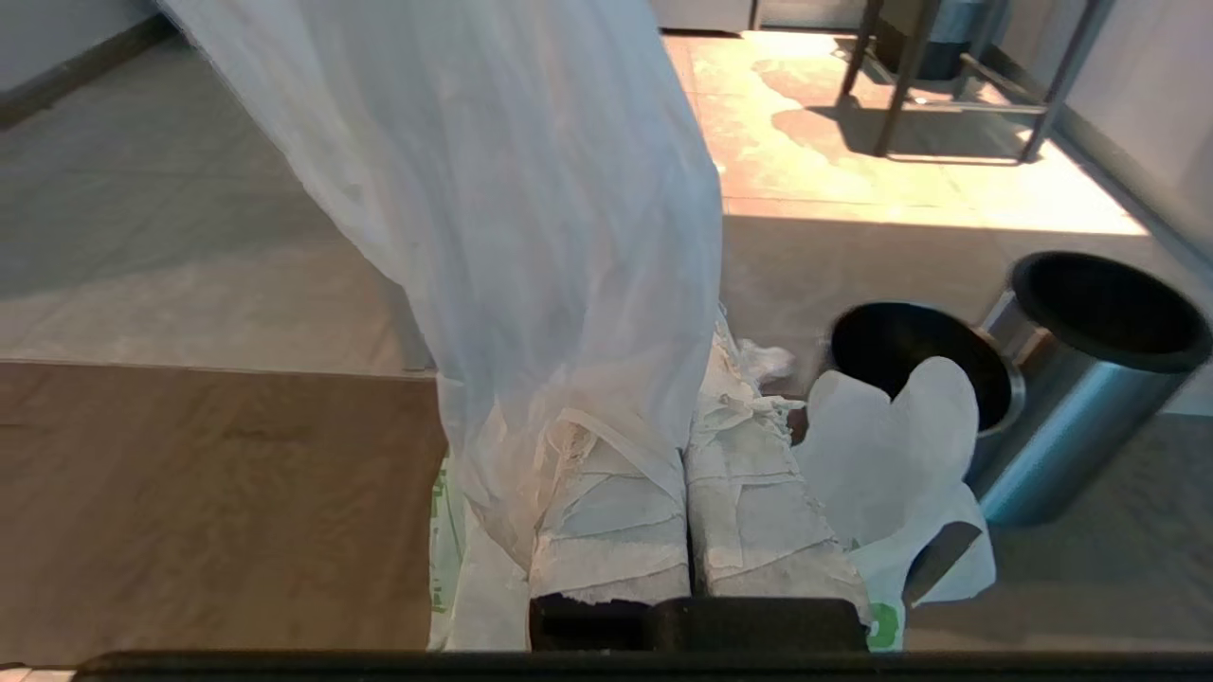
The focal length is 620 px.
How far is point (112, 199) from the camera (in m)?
1.359
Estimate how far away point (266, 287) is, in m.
1.153
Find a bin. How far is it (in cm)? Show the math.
Position in the image: (1072, 339)
Edge pixels: (988, 314), (1122, 443)
Apparent size = sqrt((1122 - 988)^2 + (443 - 314)^2) = 186 px
Actual size ≈ 21.0 cm
Distance from the camera = focal length * actual size / apparent size = 620 * 21.0 / 186 = 70.0 cm
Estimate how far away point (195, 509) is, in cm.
81.6
